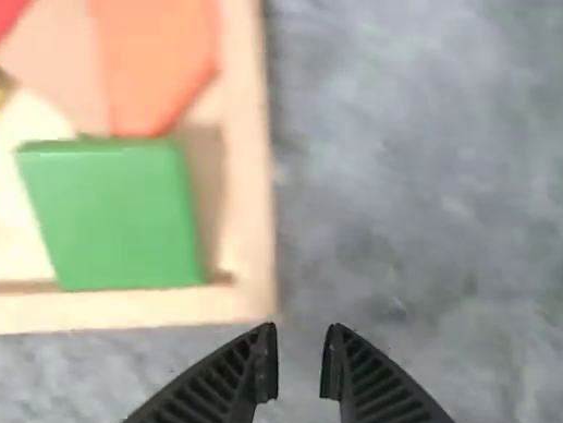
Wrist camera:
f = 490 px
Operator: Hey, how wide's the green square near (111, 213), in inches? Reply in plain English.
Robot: About 1.5 in across.
